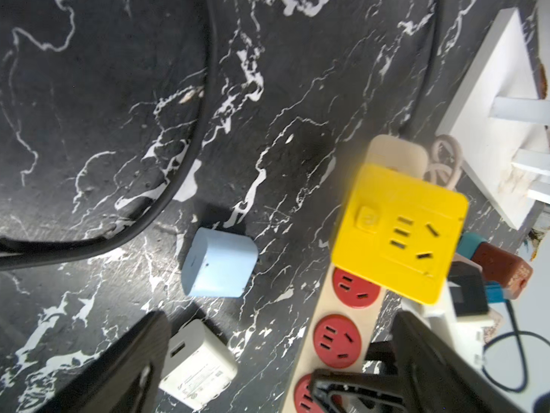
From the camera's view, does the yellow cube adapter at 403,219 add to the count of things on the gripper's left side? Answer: no
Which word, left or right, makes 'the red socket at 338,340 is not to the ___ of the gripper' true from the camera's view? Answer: left
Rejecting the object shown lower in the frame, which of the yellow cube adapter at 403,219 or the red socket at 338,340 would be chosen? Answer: the yellow cube adapter
